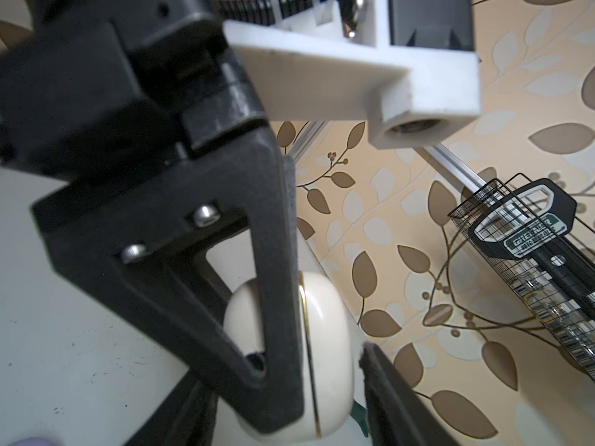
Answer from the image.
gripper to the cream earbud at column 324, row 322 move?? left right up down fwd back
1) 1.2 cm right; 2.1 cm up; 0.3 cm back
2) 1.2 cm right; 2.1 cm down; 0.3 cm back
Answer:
1) 1.2 cm right; 2.1 cm up; 0.3 cm back
